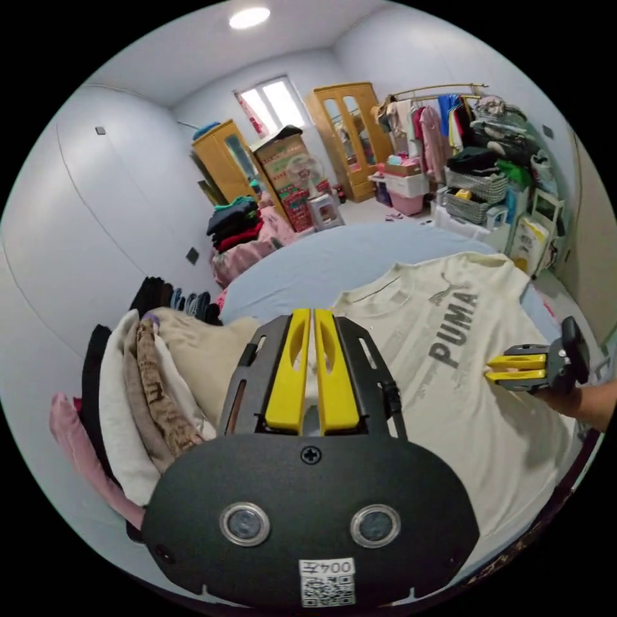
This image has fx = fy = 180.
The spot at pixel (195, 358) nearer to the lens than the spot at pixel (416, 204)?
Yes
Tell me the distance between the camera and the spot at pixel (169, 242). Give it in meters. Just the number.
1.084
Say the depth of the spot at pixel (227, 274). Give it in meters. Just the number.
1.514
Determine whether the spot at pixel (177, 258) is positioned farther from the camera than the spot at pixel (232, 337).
Yes
